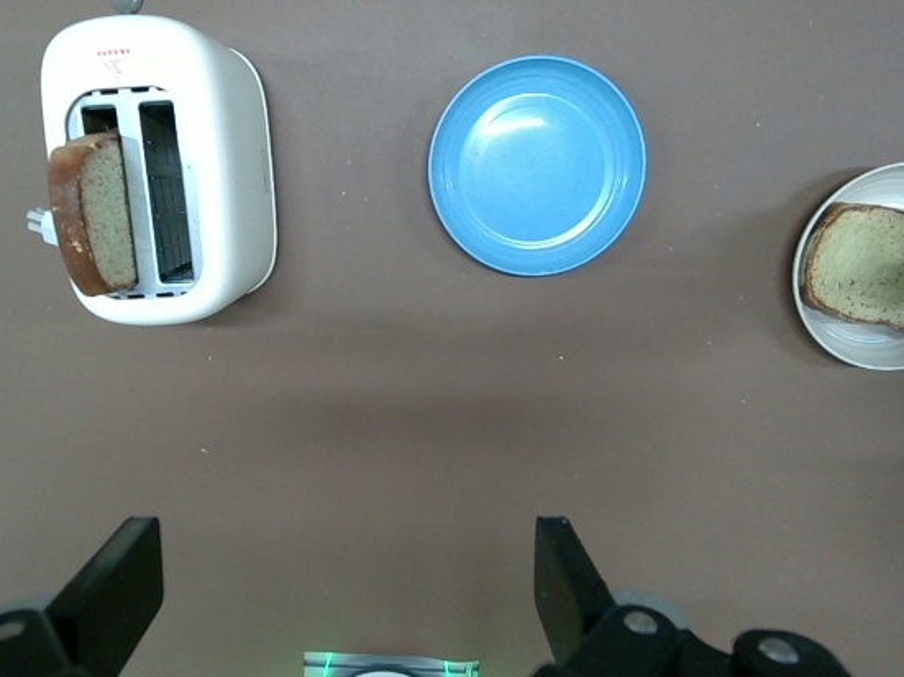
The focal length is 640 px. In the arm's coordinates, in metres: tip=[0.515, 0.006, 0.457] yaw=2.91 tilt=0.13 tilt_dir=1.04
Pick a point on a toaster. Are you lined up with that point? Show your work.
Toaster: pixel (179, 95)
Spot straight below the gripper: (397, 254)
Offset right in the picture ≈ -0.145 m
Offset up in the picture ≈ 0.138 m
Picture right, in the arm's axes = (cos(yaw), sin(yaw)) = (cos(2.91), sin(2.91)) = (-0.973, 0.230)
Picture up, in the arm's axes = (-sin(yaw), cos(yaw)) = (-0.230, -0.973)
Move = offset right × picture right + offset up × picture up = -0.145 × (-0.973, 0.230) + 0.138 × (-0.230, -0.973) = (0.109, -0.168) m
New position = tip + move = (0.515, 0.006) + (0.109, -0.168) = (0.624, -0.162) m
Distance to move = √(0.109² + (-0.168)²) = 0.200 m
Lined up (within 0.02 m)? 0.200 ≥ 0.02, so no
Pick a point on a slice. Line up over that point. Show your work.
Slice: pixel (87, 177)
Spot straight below the gripper: (397, 254)
Offset right in the picture ≈ -0.188 m
Offset up in the picture ≈ 0.085 m
Picture right, in the arm's axes = (cos(yaw), sin(yaw)) = (cos(2.91), sin(2.91)) = (-0.973, 0.230)
Picture up, in the arm's axes = (-sin(yaw), cos(yaw)) = (-0.230, -0.973)
Move = offset right × picture right + offset up × picture up = -0.188 × (-0.973, 0.230) + 0.085 × (-0.230, -0.973) = (0.163, -0.126) m
New position = tip + move = (0.515, 0.006) + (0.163, -0.126) = (0.678, -0.120) m
Distance to move = √(0.163² + (-0.126)²) = 0.206 m
Lined up already (within 0.02 m)? 0.206 ≥ 0.02, so no
